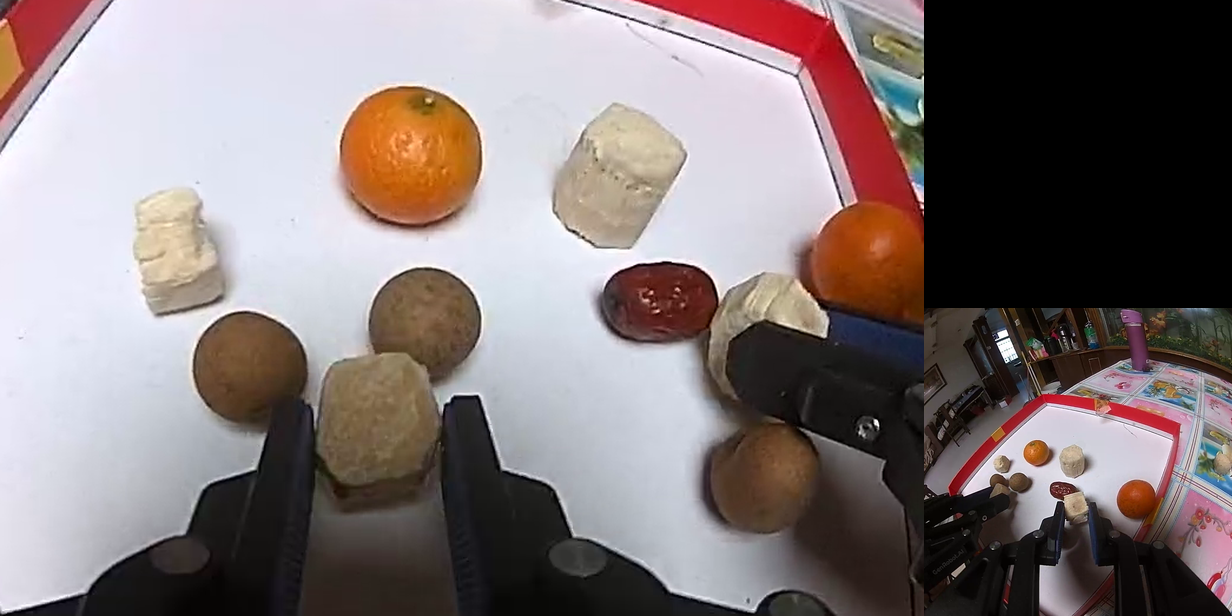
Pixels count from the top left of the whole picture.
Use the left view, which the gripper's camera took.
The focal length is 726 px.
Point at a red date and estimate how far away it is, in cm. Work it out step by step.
Location: (658, 301)
Endpoints: (659, 261), (659, 343)
Size in pixels = 343 − 261 = 82 px
True size ≈ 1.8 cm
Distance = focal length × true size / size in pixels = 726 × 1.8 / 82 = 15.9 cm
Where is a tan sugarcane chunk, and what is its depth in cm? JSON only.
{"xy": [378, 433], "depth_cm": 11.4}
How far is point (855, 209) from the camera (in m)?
0.16
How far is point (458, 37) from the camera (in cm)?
22.6
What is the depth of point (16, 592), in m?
0.11
